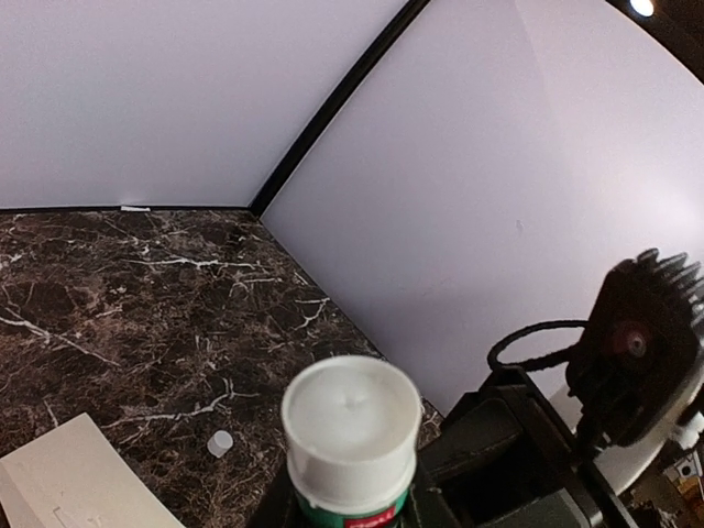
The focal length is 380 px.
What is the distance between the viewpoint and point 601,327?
91mm

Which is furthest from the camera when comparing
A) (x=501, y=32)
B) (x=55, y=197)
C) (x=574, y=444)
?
(x=501, y=32)

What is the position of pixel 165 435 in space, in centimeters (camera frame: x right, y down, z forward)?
(-19.3, 18.4, 35.3)

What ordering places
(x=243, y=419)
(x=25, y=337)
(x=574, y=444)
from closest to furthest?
(x=574, y=444) → (x=25, y=337) → (x=243, y=419)

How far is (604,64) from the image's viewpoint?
0.581 metres

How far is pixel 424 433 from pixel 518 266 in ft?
1.265

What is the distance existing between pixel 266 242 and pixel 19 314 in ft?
1.871

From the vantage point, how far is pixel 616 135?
1.951 ft

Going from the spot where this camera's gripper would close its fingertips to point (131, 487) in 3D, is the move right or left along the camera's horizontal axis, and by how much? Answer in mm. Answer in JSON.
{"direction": "left", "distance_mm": 204}

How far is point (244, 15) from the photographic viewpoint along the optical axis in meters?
0.501

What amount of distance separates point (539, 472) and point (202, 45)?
63.5 cm

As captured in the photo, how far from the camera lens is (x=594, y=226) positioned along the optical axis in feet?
2.103

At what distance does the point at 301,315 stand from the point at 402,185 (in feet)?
1.175

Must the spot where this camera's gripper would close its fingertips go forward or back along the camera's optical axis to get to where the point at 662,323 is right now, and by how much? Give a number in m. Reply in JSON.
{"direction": "back", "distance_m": 0.022}

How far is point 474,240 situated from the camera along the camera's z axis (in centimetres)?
75.9

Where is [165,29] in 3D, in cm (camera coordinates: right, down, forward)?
(-25.1, -33.4, 42.1)

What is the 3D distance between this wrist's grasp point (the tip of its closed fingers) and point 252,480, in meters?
0.362

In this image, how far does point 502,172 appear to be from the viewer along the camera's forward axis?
2.353ft

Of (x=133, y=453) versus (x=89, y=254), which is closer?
(x=133, y=453)

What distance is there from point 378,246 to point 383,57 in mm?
453

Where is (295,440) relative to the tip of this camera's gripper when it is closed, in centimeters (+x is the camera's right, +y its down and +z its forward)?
(-1.0, -2.7, -3.9)

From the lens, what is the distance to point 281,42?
60.3 centimetres

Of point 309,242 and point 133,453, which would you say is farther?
point 309,242

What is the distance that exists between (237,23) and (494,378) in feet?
2.002

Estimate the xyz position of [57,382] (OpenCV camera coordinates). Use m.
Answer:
(-0.297, 0.121, 0.303)

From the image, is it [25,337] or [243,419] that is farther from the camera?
[243,419]

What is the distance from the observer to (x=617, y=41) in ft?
1.820
